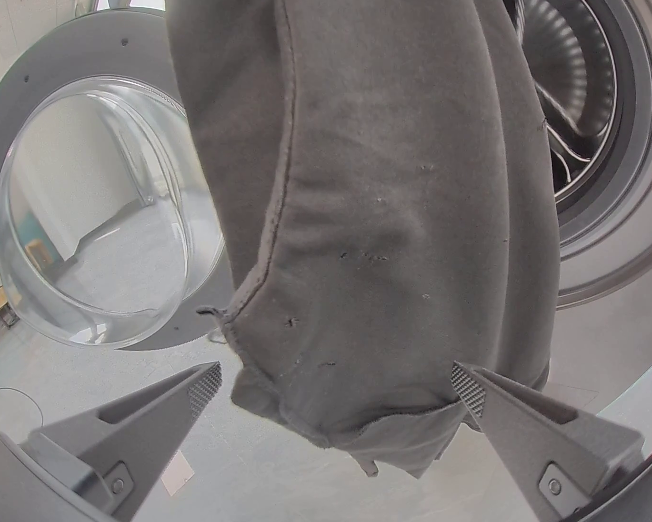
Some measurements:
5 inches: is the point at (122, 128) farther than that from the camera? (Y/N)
Y
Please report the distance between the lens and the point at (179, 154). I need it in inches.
8.2 inches
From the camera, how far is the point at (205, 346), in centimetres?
65.7 centimetres
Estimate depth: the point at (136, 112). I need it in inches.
7.4 inches
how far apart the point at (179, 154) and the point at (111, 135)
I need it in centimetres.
8.8 centimetres
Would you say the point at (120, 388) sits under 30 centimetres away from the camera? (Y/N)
N
